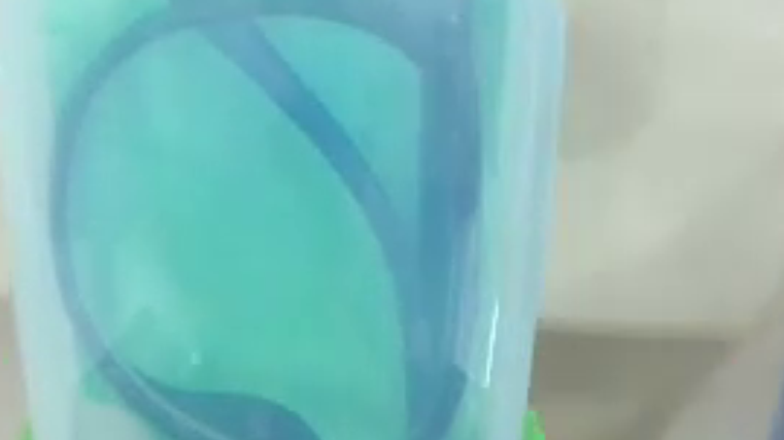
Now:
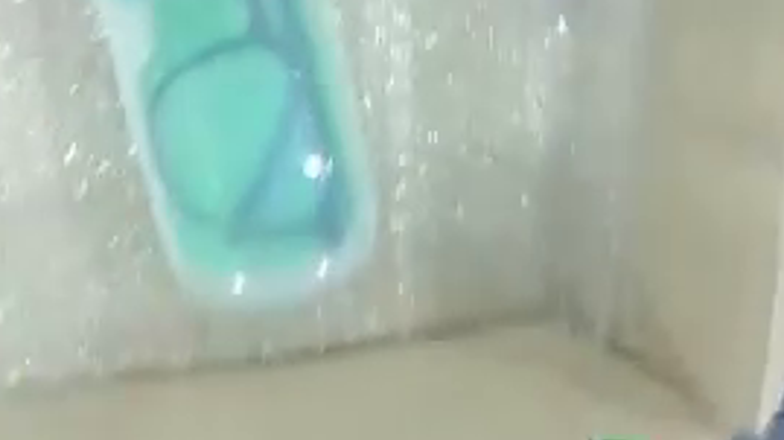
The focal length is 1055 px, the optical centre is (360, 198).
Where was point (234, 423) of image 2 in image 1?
out of view
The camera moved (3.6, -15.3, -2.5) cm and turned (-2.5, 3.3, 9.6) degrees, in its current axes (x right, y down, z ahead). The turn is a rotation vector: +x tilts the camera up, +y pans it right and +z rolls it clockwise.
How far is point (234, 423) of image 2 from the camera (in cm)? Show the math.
Match in image 1: out of view, so can't triangulate
Depth by eye ≈ 29.3 cm
